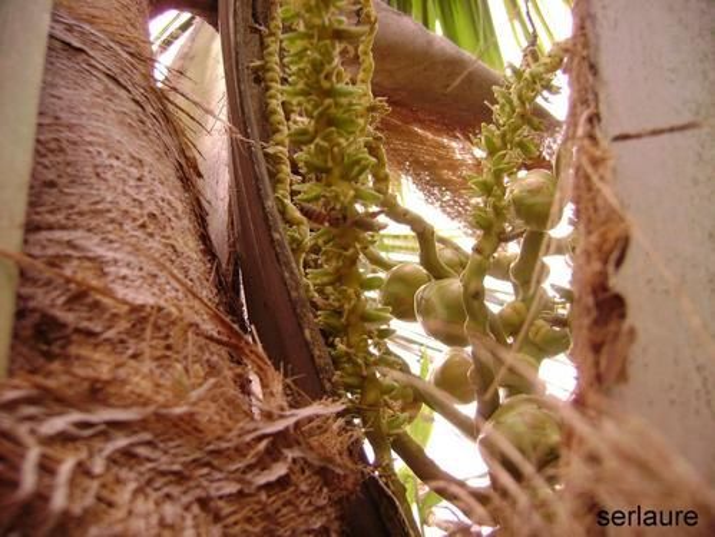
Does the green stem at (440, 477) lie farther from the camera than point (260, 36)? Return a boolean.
false
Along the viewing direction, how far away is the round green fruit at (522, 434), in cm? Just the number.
70.0
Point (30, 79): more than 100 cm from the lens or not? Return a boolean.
false
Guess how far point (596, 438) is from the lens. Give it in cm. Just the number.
54.2
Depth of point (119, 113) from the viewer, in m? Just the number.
0.779
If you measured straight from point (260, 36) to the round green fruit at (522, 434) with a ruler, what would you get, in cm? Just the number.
33.5
